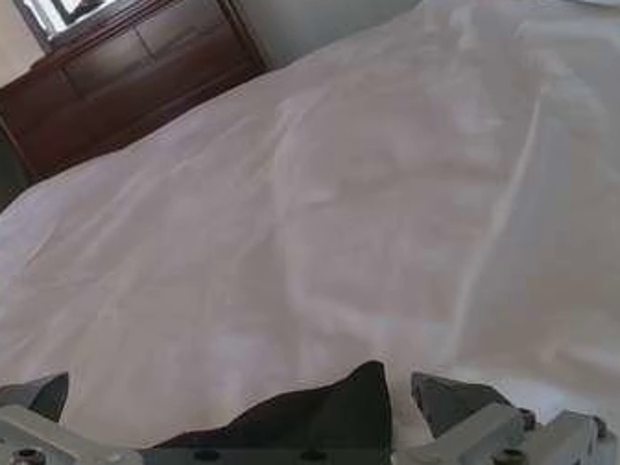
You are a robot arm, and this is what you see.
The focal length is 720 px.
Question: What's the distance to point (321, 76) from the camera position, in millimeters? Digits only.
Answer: 1214

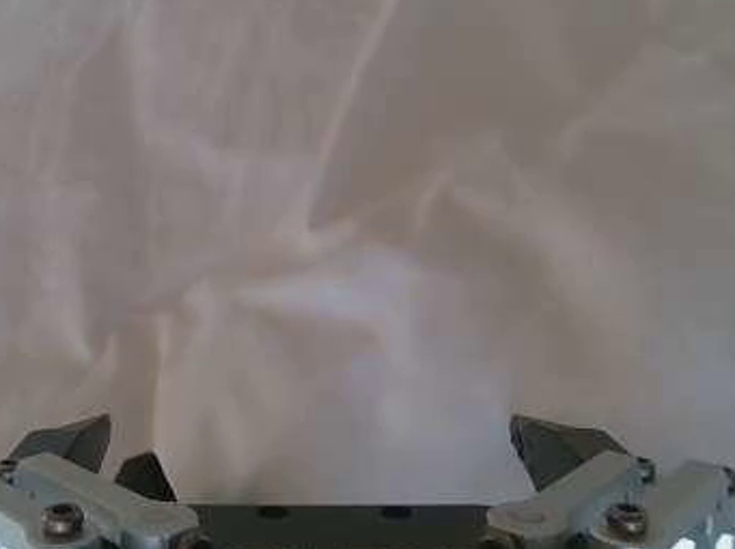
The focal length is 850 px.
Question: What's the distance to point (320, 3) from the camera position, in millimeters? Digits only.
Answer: 460

